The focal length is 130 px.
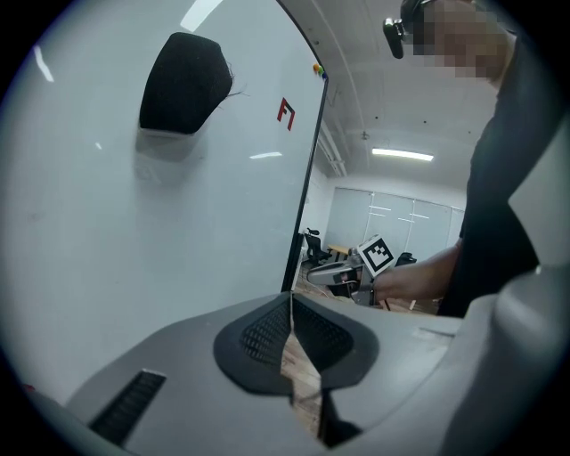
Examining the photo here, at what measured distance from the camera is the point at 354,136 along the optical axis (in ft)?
8.74

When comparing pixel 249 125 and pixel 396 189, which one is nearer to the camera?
pixel 249 125

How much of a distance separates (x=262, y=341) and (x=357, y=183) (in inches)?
157.65

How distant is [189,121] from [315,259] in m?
3.41

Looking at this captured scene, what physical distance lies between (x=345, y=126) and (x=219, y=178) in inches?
141.58

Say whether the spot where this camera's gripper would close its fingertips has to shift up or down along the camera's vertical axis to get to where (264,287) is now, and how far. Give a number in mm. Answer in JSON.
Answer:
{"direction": "down", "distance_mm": 87}

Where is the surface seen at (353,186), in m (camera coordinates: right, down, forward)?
(1.826, -1.117, 3.388)

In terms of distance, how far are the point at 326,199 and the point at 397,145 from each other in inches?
92.45

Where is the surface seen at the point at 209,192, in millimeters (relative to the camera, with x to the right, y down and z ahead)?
(-96, -43, 152)

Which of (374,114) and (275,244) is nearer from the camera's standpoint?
(275,244)

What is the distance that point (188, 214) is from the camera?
5.32 inches

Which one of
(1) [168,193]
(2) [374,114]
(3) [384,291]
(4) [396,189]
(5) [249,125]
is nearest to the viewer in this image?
(1) [168,193]

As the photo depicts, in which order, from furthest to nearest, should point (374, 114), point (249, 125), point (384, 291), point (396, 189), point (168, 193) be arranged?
1. point (396, 189)
2. point (374, 114)
3. point (384, 291)
4. point (249, 125)
5. point (168, 193)

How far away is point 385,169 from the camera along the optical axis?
2.96 meters

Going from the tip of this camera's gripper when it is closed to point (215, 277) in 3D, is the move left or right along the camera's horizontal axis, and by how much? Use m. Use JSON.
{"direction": "left", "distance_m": 0.116}

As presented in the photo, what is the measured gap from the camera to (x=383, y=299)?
9.81 inches

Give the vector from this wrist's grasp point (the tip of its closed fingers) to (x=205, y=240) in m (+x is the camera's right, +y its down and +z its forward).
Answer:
(-0.115, -0.035, 0.051)

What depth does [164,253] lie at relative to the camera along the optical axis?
118mm

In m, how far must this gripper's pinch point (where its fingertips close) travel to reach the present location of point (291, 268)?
0.28

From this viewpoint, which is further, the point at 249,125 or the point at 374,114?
the point at 374,114

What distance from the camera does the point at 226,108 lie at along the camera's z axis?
133 millimetres

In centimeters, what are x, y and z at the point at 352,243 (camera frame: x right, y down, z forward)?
(173.6, 43.3, 333.5)

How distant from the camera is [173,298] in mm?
129

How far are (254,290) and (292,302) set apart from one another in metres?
0.20

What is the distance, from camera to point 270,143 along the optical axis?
0.707 feet

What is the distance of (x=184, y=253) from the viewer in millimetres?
139

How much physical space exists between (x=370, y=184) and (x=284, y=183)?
3.79 meters
